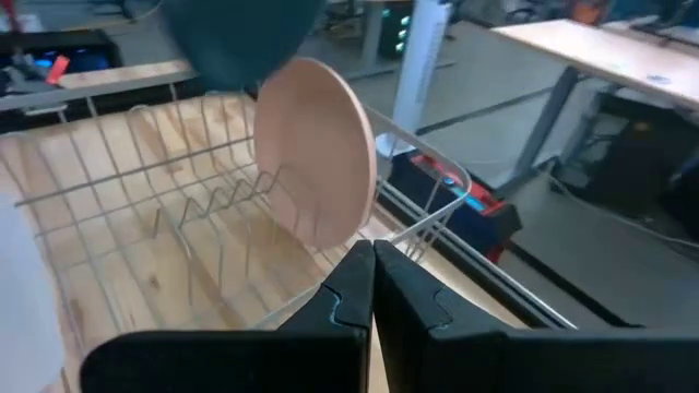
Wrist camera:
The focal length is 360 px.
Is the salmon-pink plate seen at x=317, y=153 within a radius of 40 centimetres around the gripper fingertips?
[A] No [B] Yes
[B] Yes
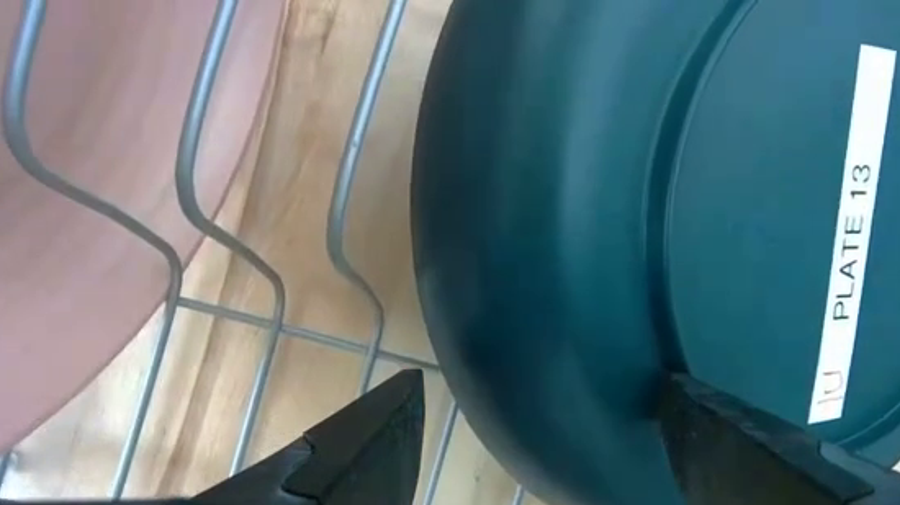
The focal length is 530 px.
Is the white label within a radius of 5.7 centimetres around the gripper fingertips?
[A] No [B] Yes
[A] No
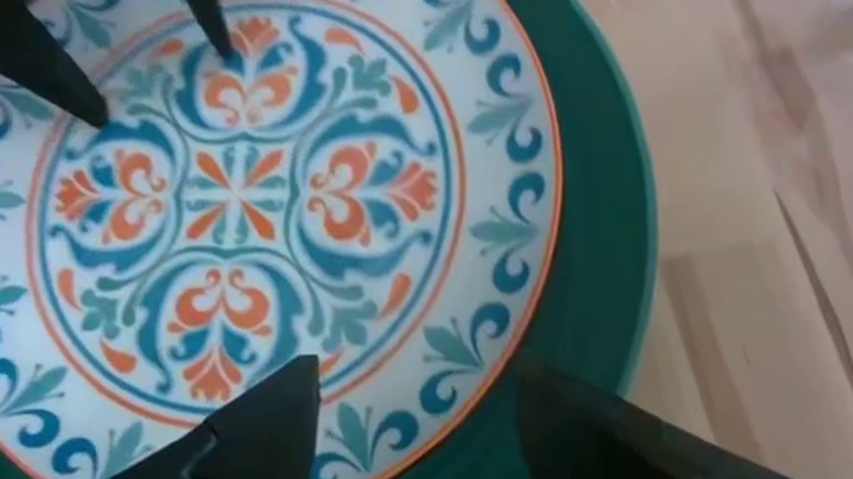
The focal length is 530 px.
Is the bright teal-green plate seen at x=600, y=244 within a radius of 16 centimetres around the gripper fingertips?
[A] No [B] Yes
[B] Yes
